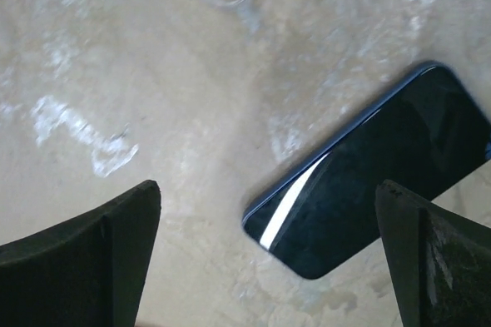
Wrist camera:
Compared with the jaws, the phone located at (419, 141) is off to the right.
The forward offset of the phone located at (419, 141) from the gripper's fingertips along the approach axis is 4.8 cm.
